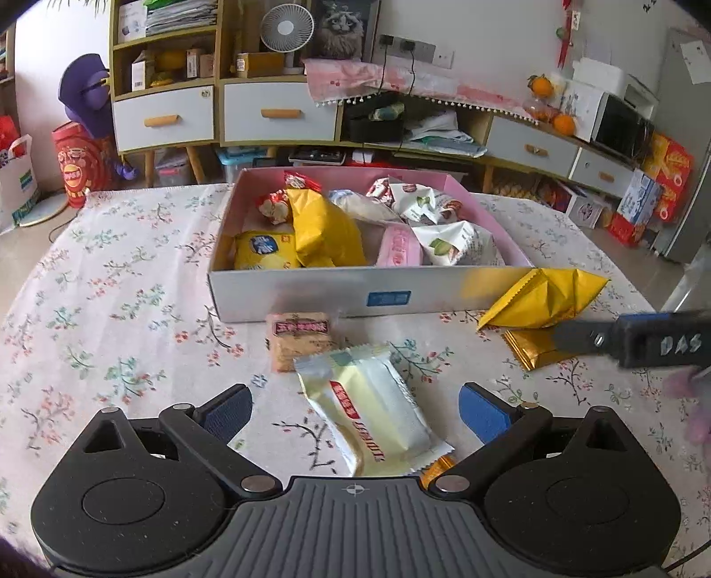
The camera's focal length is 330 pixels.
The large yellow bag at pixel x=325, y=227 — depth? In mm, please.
It's 245 millimeters away.
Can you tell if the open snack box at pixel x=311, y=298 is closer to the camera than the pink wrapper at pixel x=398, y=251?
Yes
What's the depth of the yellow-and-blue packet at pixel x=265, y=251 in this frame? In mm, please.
I'd estimate 256 millimeters.
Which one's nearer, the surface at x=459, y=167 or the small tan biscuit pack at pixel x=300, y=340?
Going with the small tan biscuit pack at pixel x=300, y=340.
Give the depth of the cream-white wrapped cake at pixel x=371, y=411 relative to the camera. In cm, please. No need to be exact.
I'd estimate 18 centimeters.
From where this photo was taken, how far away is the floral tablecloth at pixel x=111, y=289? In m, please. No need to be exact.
Looks like 0.24 meters.
